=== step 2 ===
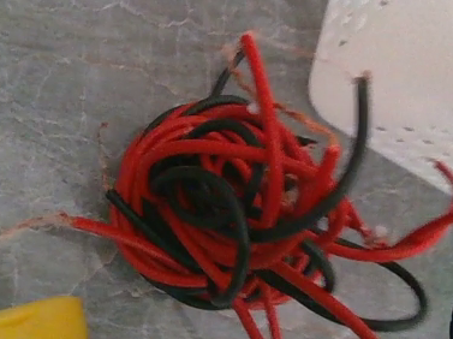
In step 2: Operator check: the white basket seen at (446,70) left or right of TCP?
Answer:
right
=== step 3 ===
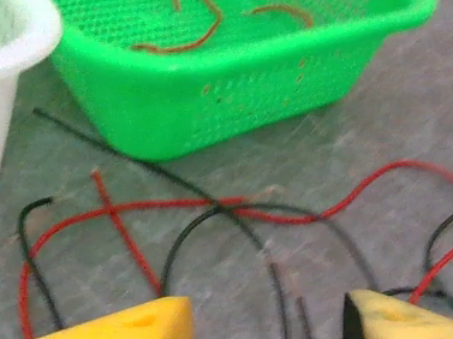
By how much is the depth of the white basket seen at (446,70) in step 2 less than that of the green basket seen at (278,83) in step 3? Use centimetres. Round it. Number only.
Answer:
15
